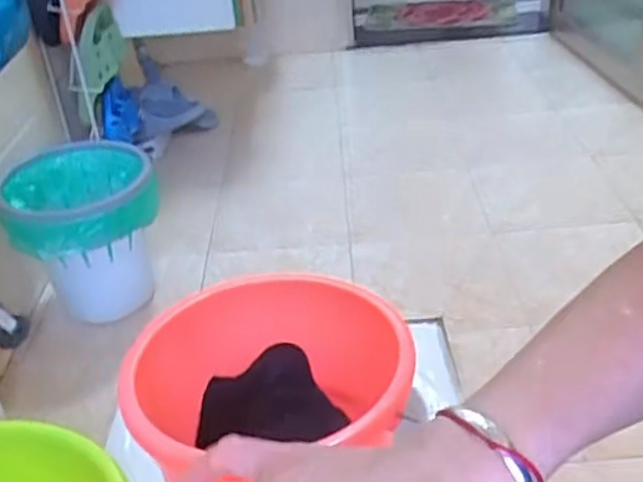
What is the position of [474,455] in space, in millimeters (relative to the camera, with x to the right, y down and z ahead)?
(63, 88, 294)

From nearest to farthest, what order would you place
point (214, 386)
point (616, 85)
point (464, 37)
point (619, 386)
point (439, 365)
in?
point (619, 386) → point (214, 386) → point (439, 365) → point (616, 85) → point (464, 37)

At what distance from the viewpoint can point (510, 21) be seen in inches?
102.71

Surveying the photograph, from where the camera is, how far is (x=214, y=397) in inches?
35.62

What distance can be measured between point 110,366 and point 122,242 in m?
0.218

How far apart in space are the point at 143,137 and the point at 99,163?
485 millimetres

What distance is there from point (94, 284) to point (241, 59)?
1.301 m

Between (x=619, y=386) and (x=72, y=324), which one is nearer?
(x=619, y=386)

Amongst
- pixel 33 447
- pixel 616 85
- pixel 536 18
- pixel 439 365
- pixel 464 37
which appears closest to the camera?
pixel 33 447

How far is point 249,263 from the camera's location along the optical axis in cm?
147.6

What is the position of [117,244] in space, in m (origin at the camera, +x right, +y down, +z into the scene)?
(-0.348, 0.006, 1.230)

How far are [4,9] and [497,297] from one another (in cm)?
95.7

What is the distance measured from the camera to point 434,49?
7.358 feet

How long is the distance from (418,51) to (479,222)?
93.2 cm

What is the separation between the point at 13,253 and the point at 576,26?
1.928 metres

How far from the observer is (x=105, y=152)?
52.45 inches

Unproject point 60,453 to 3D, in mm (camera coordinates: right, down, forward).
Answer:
(-261, 213, 716)

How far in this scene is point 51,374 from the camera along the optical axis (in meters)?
1.293

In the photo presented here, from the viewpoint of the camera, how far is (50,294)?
1.327 meters

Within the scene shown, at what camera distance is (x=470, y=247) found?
56.33 inches

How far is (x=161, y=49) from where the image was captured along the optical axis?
245.7cm

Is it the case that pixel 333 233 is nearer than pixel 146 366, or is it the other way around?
pixel 146 366

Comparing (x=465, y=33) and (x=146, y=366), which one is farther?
(x=465, y=33)
